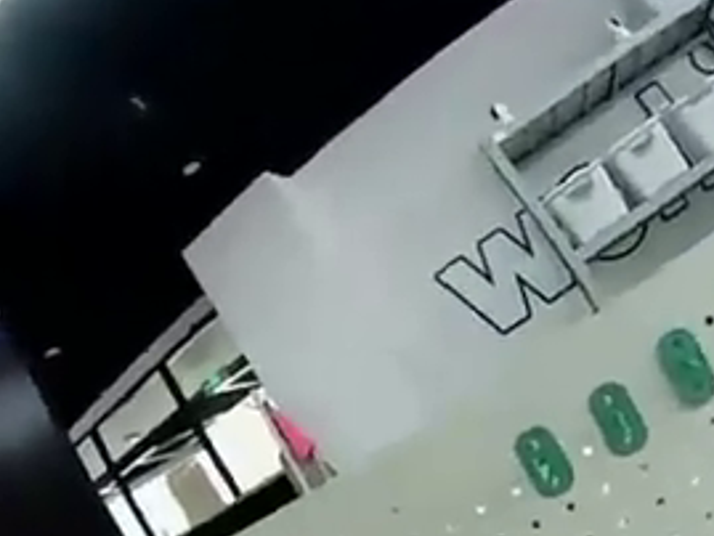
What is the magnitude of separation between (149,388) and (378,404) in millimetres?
2326

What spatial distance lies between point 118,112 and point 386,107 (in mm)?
1401

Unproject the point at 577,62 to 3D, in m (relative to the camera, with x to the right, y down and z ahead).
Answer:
(1.168, -1.132, 2.680)

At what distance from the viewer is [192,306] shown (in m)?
4.066

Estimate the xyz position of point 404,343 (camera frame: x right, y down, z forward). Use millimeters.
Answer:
(245, 379, 2848)

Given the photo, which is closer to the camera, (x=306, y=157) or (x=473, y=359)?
(x=473, y=359)

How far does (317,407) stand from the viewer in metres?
2.844

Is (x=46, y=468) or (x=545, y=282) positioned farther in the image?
(x=545, y=282)

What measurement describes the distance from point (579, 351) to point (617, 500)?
0.091m

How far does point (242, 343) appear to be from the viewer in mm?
3028

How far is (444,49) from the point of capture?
295.7cm

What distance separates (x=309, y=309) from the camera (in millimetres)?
2909

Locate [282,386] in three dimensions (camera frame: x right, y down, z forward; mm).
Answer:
(-392, 626, 2919)

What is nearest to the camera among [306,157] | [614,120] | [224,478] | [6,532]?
[6,532]

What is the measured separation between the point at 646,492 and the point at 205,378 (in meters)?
3.990

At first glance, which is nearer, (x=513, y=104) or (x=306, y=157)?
(x=513, y=104)

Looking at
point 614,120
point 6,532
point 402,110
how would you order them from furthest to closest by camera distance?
point 402,110, point 614,120, point 6,532

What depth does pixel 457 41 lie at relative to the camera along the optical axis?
292.7 cm

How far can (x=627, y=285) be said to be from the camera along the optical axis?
253.2 centimetres

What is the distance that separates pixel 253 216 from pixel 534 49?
5.922ft

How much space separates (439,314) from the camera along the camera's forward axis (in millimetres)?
2853

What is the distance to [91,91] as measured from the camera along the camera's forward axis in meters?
2.240

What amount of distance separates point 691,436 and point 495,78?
2.840 m
